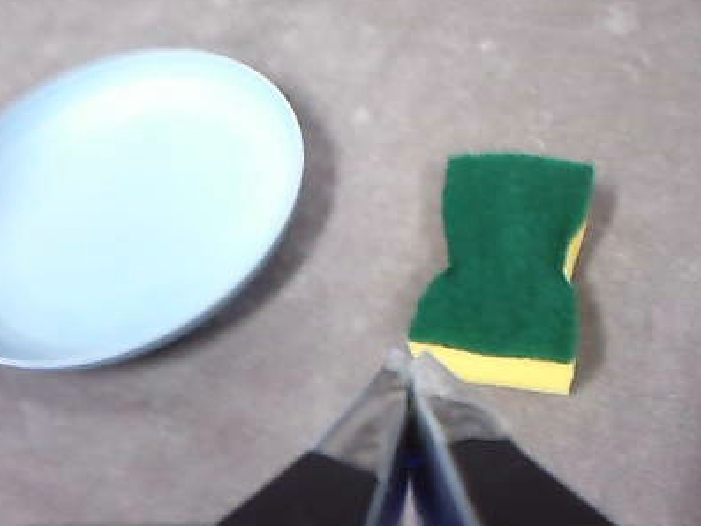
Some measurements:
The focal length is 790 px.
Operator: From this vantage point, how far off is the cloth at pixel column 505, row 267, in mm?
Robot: 323 mm
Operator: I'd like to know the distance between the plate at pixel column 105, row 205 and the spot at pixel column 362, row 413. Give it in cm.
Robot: 35.1 cm
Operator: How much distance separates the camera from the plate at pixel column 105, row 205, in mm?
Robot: 430 mm
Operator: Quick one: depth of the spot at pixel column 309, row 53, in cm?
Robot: 47.4 cm
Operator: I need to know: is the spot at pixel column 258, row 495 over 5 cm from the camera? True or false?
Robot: true
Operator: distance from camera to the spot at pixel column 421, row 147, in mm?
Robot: 414 mm
